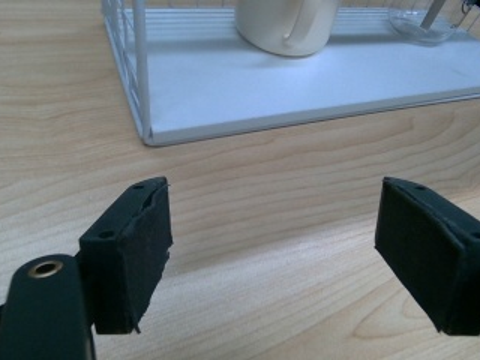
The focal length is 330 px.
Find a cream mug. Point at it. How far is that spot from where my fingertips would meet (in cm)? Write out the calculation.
Where the fingertips would meet: pixel (269, 201), depth: about 11.4 cm
Cream mug: pixel (284, 26), depth: about 24.3 cm
Forward = object depth - fingertip depth = 24.3 - 11.4 = 12.9 cm
Right of the fingertips: about 2.2 cm
Down from the fingertips: about -12.3 cm
Total distance = sqrt(forward^2 + right^2 + down^2) = sqrt(12.9^2 + 2.2^2 + (-12.3)^2) = 18.0 cm
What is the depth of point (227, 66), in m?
0.246
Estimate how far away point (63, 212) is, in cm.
16.6
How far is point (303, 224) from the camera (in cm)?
18.9
